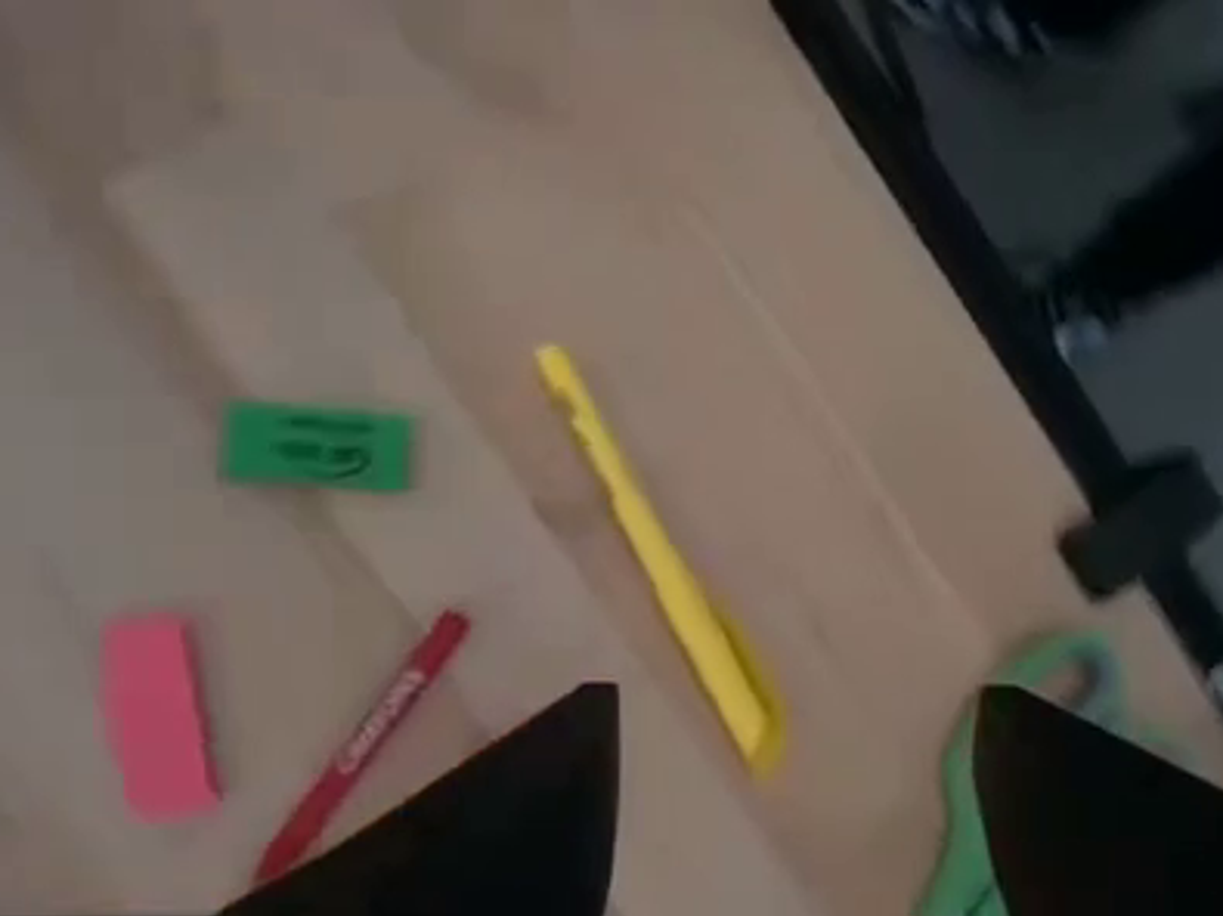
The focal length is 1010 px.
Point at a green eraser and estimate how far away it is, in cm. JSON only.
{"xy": [320, 450], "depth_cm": 26.6}
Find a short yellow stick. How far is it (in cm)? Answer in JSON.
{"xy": [661, 558], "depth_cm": 28.4}
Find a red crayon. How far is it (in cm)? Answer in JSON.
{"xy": [363, 744], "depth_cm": 26.5}
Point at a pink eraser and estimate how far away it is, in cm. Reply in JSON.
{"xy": [156, 713], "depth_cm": 25.2}
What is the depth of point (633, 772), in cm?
28.6
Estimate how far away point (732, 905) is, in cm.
29.1
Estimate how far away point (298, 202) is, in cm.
27.5
